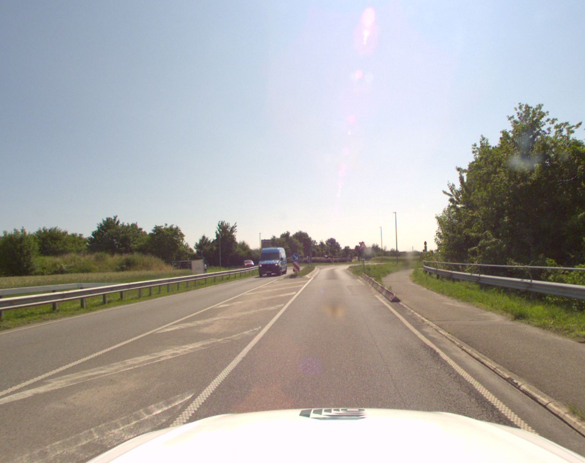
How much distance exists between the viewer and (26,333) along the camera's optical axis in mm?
9311

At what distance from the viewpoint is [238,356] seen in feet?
20.6

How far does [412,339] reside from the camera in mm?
7074

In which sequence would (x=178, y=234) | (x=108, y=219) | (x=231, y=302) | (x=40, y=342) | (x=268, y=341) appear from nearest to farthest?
(x=268, y=341) → (x=40, y=342) → (x=231, y=302) → (x=178, y=234) → (x=108, y=219)

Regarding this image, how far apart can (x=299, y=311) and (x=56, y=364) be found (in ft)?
20.8

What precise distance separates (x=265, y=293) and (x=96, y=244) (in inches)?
2461

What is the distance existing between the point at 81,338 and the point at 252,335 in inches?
134

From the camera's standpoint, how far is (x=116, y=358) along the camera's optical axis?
637 cm

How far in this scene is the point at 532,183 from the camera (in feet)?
45.1

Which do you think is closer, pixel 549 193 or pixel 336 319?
pixel 336 319

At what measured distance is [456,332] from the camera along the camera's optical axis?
739 cm

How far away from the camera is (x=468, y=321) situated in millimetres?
8548

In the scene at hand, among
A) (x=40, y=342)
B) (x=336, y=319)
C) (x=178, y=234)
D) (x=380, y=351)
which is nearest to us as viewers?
(x=380, y=351)

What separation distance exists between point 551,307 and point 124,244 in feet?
239

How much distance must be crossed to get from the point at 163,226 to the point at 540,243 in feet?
198

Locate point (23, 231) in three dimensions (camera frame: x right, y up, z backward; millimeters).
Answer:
(-39127, -194, -62353)

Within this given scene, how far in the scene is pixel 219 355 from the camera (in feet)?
20.7

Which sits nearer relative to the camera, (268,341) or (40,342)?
(268,341)

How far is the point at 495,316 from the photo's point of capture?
9.11m

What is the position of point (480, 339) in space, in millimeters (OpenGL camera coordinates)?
(3280, -1844, -6564)

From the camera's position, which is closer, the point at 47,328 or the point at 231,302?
the point at 47,328

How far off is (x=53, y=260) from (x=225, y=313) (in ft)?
209

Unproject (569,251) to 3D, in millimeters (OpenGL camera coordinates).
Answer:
(9318, -653, -12614)
